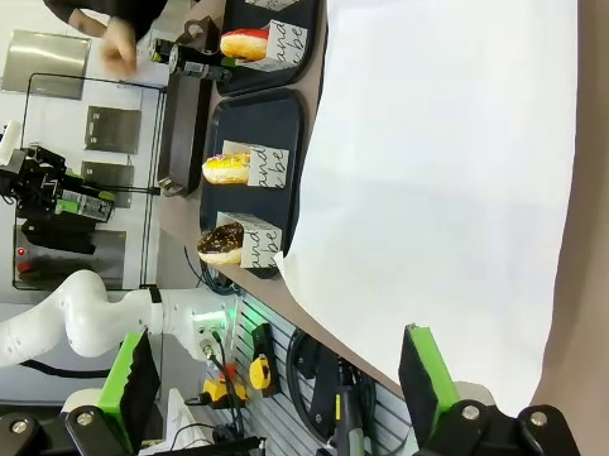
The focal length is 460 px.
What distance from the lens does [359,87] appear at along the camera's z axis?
442 mm

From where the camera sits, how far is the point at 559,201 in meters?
0.277

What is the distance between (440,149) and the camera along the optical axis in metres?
0.367

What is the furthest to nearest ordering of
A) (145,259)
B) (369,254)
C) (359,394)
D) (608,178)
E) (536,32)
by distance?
(145,259), (359,394), (369,254), (536,32), (608,178)

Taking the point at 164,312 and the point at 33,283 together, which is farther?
the point at 33,283

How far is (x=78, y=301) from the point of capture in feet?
3.185

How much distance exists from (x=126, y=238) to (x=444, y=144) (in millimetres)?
3754

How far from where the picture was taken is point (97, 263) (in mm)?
3649

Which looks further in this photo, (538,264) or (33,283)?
(33,283)

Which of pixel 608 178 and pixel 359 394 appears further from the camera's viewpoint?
pixel 359 394

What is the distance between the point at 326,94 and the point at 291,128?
0.415 ft

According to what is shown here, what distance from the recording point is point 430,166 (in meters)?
0.376

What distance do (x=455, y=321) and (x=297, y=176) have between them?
1.006ft

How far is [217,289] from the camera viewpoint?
44.00 inches

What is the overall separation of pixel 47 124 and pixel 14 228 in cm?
90.2

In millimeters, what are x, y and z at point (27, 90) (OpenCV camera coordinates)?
(-2218, -1103, 3089)

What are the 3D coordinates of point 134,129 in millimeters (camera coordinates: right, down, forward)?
(-1421, -826, 3597)

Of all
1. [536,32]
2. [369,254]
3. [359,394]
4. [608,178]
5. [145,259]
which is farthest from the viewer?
[145,259]

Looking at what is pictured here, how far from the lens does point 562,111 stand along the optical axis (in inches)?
10.58

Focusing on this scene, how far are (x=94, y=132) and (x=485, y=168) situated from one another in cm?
370.1

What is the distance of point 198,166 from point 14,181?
37.7 cm

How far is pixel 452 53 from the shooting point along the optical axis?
1.145 feet

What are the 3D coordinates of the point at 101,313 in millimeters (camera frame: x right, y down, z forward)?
(-469, 205, 983)
